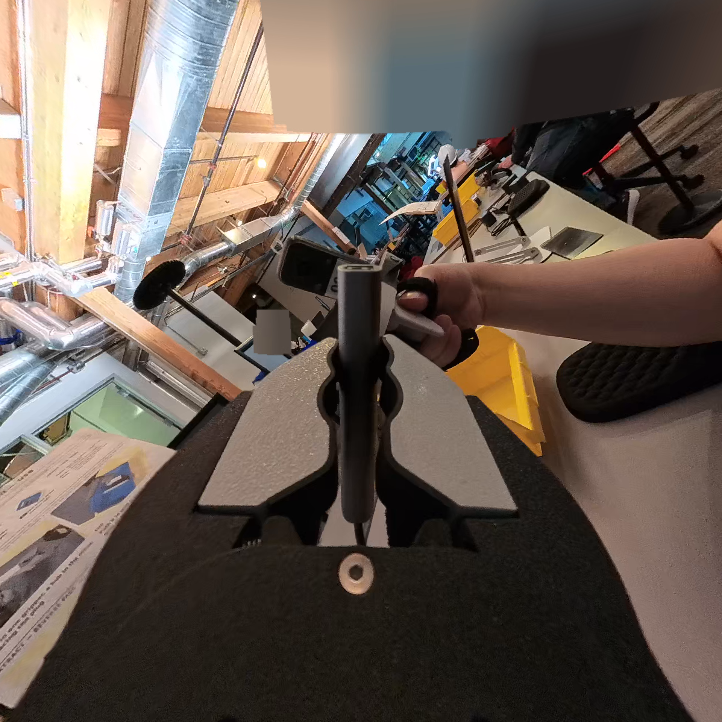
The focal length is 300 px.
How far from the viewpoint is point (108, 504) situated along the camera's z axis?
43.7 cm

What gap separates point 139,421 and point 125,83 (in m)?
3.62

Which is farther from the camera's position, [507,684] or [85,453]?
[85,453]

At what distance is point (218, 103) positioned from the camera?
3.54 meters

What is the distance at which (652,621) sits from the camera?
0.722ft

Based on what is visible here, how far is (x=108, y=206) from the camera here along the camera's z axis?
8.017 ft

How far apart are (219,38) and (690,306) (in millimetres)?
2838

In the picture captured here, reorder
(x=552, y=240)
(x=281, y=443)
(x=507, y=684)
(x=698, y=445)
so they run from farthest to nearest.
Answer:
1. (x=552, y=240)
2. (x=698, y=445)
3. (x=281, y=443)
4. (x=507, y=684)

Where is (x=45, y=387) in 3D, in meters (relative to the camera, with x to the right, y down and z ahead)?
(-3.356, 0.286, 3.220)

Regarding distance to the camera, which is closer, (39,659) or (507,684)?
(507,684)

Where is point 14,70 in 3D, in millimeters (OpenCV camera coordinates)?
(-1994, -1672, 1743)

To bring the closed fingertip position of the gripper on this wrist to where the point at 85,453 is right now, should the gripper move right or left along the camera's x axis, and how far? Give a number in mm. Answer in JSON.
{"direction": "left", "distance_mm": 463}

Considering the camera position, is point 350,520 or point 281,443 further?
point 350,520

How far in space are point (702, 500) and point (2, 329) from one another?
4186 mm

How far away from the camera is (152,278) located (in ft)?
5.91

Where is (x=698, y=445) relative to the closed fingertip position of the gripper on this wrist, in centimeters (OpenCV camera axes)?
(30.0, 8.3, 12.4)

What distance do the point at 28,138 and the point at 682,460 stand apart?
327.1 cm

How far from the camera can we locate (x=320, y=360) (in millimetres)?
110

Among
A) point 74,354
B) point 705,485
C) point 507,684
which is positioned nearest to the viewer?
point 507,684

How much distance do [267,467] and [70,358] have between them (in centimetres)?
461.5

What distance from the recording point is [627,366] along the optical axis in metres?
0.35

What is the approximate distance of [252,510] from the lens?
62 mm

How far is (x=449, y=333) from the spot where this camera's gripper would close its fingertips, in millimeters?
129

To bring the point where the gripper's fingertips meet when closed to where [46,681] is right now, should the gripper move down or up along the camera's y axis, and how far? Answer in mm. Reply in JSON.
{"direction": "down", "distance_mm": 52}

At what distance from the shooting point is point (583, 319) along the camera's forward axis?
284mm

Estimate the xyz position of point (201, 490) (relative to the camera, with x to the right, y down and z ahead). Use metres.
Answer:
(-0.034, 0.028, 0.065)
